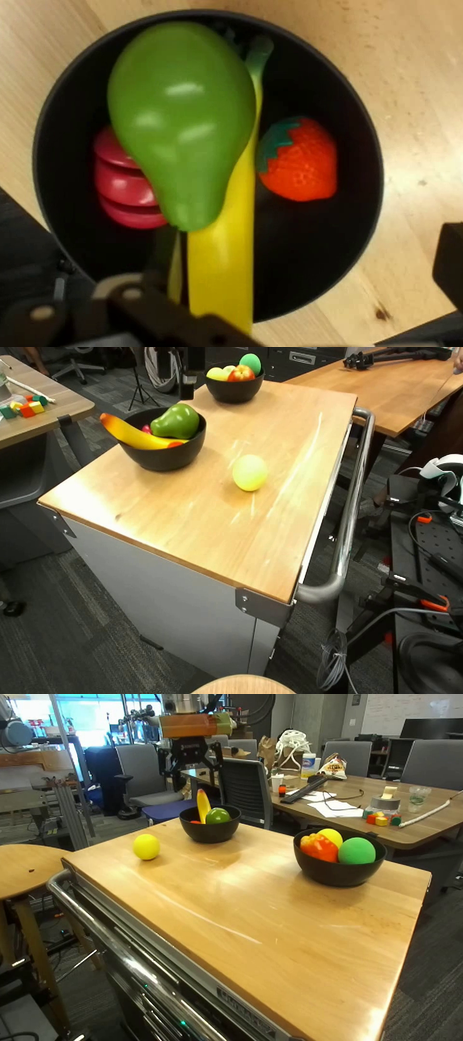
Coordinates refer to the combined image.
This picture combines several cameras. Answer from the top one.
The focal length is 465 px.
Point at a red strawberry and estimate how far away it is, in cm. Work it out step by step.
Location: (303, 157)
Edge pixels: (297, 116), (297, 201)
Size in the image = 201 - 116 = 85 px
Physical size ~ 4.5 cm
Depth = focal length * physical size / size in the image = 465 * 4.5 / 85 = 24.6 cm
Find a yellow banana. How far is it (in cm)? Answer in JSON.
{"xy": [222, 265], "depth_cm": 25.1}
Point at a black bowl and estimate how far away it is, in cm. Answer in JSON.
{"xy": [320, 253], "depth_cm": 27.3}
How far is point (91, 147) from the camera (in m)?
0.260
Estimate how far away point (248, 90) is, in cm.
20.3
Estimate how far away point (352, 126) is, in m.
0.221
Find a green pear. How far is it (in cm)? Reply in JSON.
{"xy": [183, 114], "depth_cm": 18.7}
